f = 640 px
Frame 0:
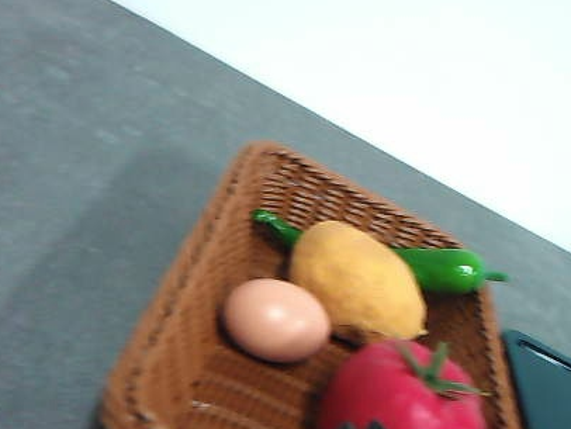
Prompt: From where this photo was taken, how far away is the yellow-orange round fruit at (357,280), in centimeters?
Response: around 36.8 cm

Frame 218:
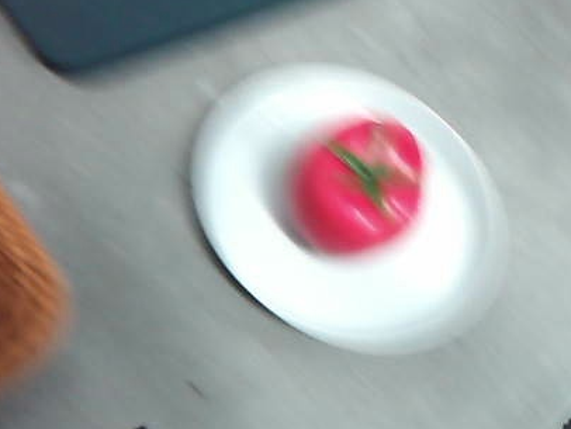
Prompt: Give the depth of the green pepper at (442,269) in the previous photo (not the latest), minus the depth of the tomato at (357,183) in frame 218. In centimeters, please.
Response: 8.0 cm

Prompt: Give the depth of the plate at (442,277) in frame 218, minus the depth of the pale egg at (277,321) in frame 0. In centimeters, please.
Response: 6.3 cm

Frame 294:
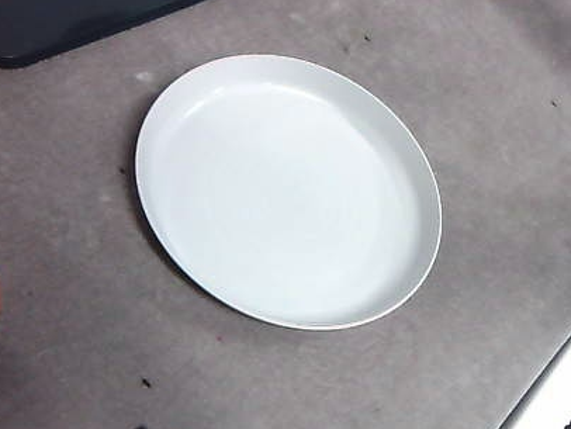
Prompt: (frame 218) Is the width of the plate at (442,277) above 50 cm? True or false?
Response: false

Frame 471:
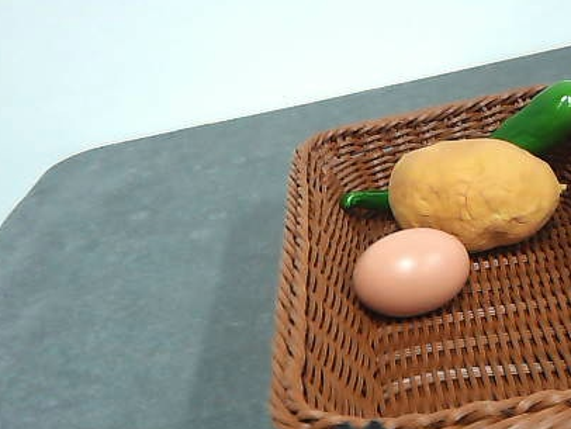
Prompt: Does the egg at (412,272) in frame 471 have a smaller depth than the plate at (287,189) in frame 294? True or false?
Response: true

